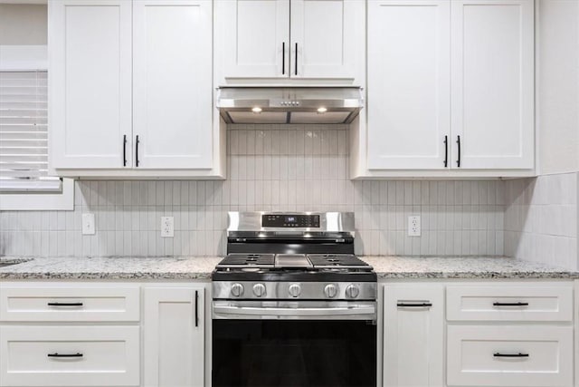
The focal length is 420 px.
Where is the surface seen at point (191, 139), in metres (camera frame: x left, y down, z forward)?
(0.50, -0.27, 2.13)

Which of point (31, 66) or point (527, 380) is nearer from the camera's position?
point (527, 380)

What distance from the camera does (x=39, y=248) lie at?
2.46m

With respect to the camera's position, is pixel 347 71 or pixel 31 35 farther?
pixel 31 35

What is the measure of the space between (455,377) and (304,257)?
89 cm

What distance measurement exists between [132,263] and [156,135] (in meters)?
0.67

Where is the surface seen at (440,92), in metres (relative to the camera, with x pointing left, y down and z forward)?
(-0.76, -0.51, 2.12)

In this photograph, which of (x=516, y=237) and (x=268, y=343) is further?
(x=516, y=237)

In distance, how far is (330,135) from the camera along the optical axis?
2488 mm

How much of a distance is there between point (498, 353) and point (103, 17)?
2.48m

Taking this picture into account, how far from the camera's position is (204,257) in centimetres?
241

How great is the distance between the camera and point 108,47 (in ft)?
6.95

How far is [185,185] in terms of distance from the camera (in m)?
2.47

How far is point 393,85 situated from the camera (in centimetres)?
212

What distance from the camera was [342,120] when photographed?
94.3 inches

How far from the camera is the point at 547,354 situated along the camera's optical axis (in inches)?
74.9

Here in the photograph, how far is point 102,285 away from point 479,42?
7.15ft

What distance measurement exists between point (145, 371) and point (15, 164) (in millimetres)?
1488

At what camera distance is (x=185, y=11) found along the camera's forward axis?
2.11 meters

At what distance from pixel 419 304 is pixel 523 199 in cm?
93

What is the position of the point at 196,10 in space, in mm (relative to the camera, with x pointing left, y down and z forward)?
(466, -919, 2113)
